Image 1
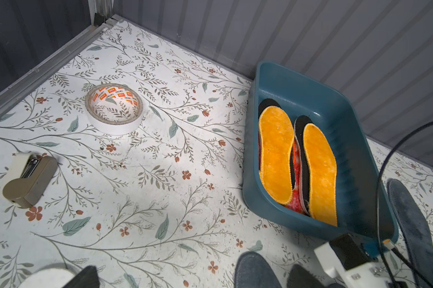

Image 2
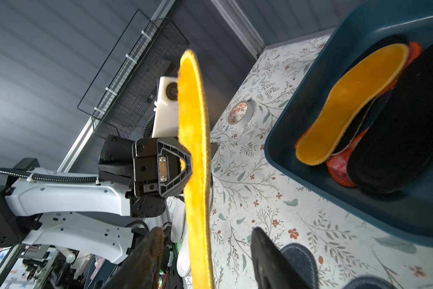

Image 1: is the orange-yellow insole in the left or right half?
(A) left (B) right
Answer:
(B)
